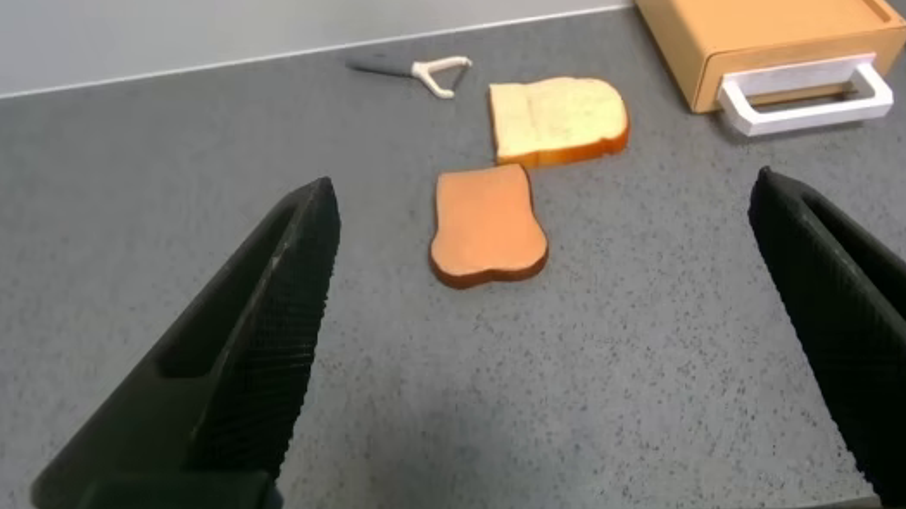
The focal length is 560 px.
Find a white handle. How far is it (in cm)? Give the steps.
Location: (843, 69)
Edge pixels: (723, 107), (885, 84)
Span in the image = √((885 − 723)² + (107 − 84)²) = 164 px
Physical span ≈ 15.0 cm
Depth = focal length × physical span ÷ span in the image = 560 × 15.0 ÷ 164 = 51.2 cm
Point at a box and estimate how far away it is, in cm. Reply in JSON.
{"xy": [755, 2], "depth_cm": 55.3}
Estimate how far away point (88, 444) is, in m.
0.064
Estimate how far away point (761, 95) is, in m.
0.546
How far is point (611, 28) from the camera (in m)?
0.660
